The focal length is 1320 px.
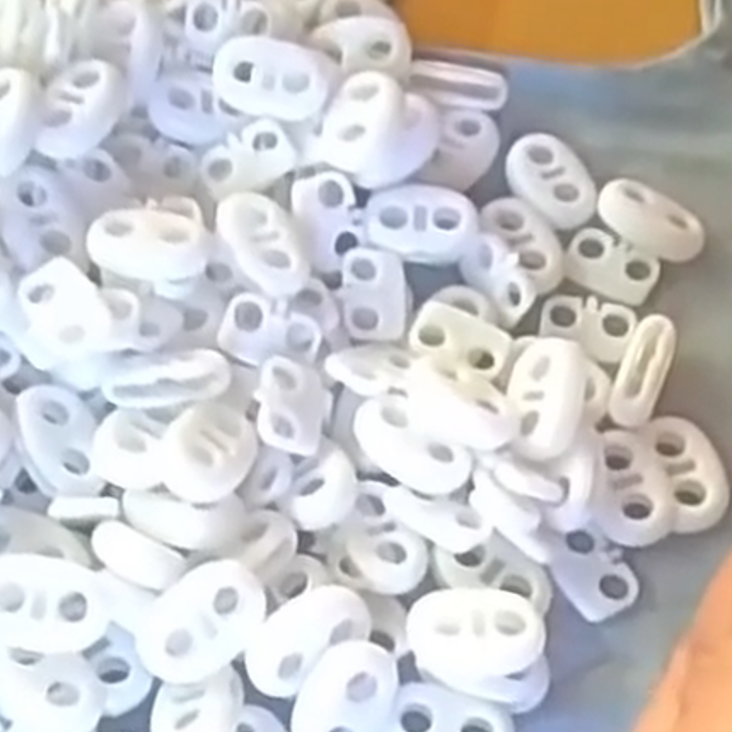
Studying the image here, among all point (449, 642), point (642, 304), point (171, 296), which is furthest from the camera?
point (642, 304)

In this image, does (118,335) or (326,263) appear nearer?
(118,335)

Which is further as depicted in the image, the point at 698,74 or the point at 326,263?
the point at 698,74

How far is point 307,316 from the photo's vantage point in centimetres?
24.2

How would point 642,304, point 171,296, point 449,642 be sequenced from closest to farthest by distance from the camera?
1. point 449,642
2. point 171,296
3. point 642,304

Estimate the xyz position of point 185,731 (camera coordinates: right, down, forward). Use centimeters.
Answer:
(-2.9, 5.8, 20.5)

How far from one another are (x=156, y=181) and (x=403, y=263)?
0.165 feet

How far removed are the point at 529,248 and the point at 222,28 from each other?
76 millimetres

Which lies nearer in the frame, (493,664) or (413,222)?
(493,664)

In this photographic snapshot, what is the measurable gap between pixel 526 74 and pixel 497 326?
0.216 ft

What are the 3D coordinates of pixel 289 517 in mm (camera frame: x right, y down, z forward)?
(-13, 26, 225)

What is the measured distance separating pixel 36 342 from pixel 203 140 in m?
0.058

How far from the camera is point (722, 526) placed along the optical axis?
0.237 metres

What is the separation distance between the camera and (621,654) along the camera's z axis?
227 mm

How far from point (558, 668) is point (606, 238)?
0.089 m

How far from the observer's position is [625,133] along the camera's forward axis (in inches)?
11.13

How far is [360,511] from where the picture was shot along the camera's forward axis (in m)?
0.231

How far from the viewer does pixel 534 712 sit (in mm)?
219

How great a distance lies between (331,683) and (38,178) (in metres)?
0.107

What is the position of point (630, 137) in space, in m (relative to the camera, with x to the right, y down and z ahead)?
(0.055, -0.047, 0.282)

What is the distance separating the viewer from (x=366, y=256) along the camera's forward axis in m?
0.254

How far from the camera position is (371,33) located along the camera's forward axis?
277mm

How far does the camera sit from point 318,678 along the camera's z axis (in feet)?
0.694
